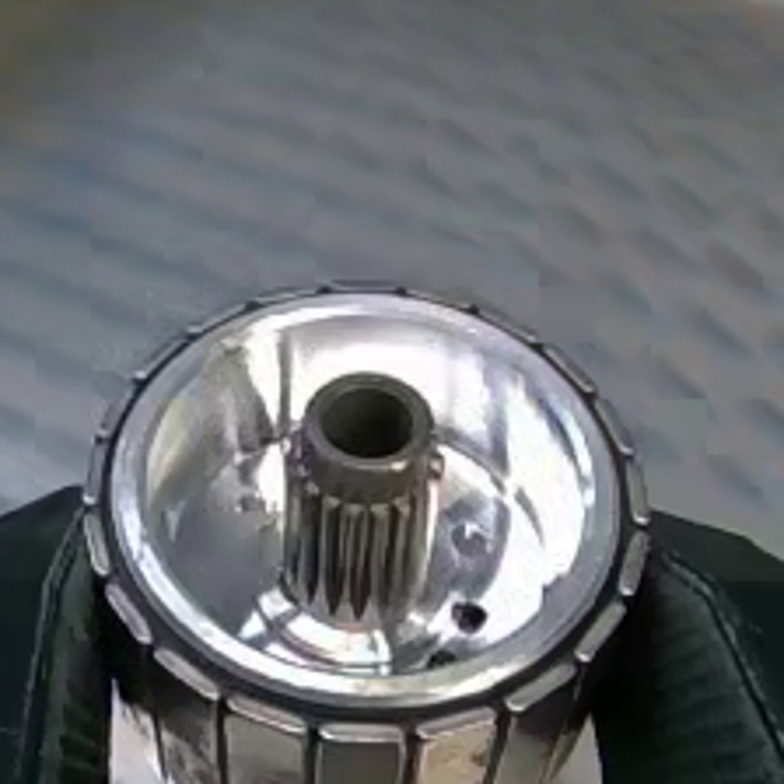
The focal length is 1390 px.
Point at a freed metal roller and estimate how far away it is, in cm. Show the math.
Location: (369, 505)
Opposite edges: (99, 577), (638, 577)
Size in pixels = 638 - 99 = 539 px
Physical size ≈ 3.3 cm
Distance = focal length × physical size / size in pixels = 1390 × 3.3 / 539 = 8.5 cm
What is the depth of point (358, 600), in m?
0.088
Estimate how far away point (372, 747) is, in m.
0.079
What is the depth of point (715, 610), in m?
0.078
